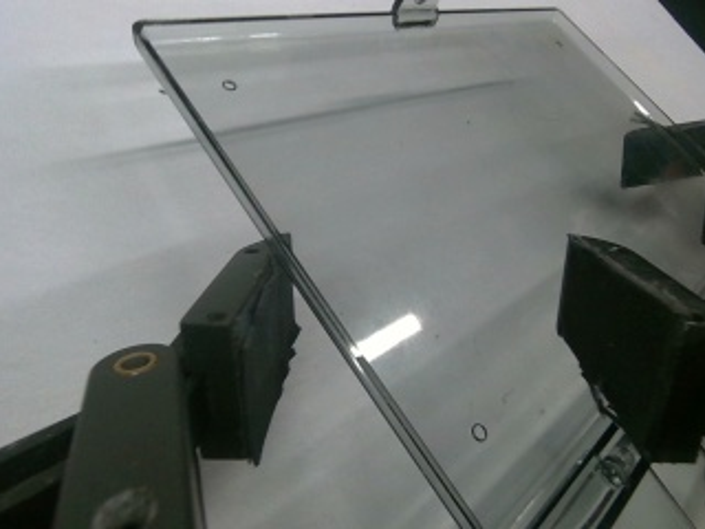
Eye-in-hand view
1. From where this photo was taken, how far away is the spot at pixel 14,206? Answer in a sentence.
The distance from the camera to the spot at pixel 14,206 is 4 in.
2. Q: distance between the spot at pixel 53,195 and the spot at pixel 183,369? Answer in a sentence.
The real-world distance between the spot at pixel 53,195 and the spot at pixel 183,369 is approximately 3 in.
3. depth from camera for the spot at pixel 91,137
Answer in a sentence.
In camera coordinates, the spot at pixel 91,137 has a depth of 5 in.
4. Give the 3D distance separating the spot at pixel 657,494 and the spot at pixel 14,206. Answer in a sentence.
The distance separating the spot at pixel 657,494 and the spot at pixel 14,206 is roughly 7 in.
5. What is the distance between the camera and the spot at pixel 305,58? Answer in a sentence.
The camera sees the spot at pixel 305,58 at a depth of 7 in.
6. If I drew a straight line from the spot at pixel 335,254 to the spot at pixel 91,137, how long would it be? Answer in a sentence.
In the real scene, the spot at pixel 335,254 and the spot at pixel 91,137 are separated by 3 in, point to point.
